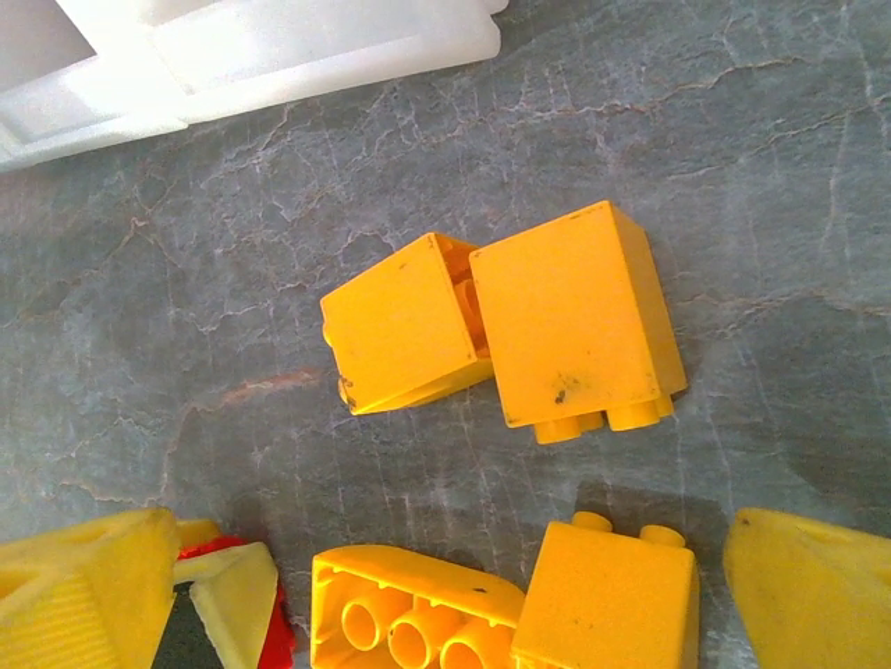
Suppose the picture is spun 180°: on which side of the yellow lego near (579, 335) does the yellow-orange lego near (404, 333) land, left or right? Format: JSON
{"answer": "right"}
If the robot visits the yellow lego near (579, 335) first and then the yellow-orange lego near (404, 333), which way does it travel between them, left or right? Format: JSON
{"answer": "left"}
